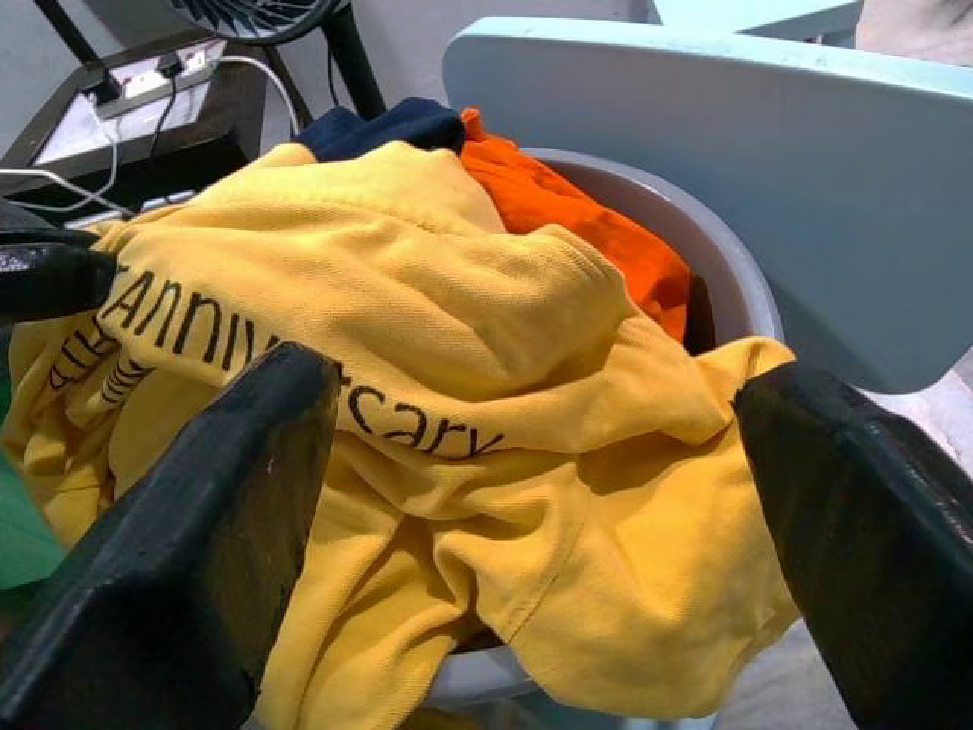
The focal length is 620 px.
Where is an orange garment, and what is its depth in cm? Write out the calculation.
Position in the image: (532, 196)
Edges: (463, 149), (686, 306)
Apparent span = √((686 - 463)² + (306 - 149)²) = 273 px
Real span ≈ 15.2 cm
Distance = focal length · real span / apparent span = 620 · 15.2 / 273 = 34.5 cm
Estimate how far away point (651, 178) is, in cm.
36.0
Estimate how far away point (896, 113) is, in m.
0.281
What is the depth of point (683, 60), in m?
0.328
